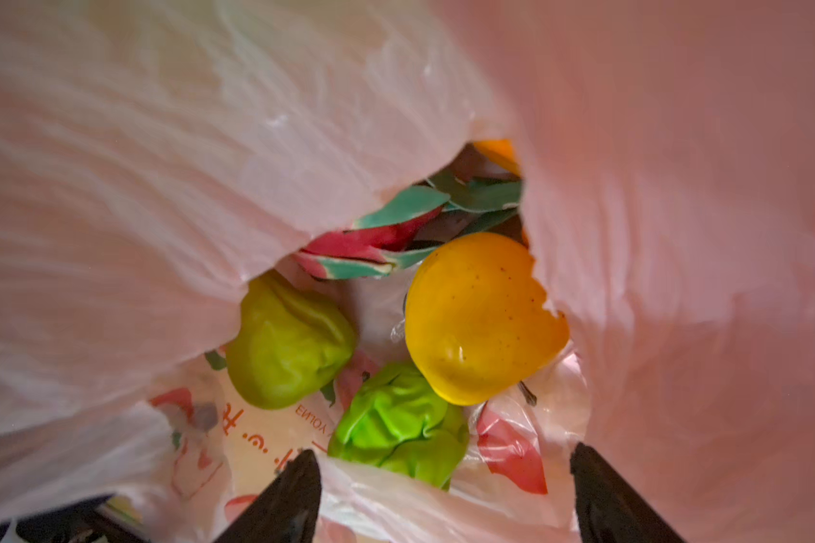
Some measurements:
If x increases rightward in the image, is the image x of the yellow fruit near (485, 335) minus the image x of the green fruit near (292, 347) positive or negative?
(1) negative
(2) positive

2

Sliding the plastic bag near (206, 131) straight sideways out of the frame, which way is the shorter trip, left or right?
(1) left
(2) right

1

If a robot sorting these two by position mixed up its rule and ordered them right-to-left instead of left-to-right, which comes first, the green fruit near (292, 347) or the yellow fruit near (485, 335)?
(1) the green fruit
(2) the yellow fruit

2

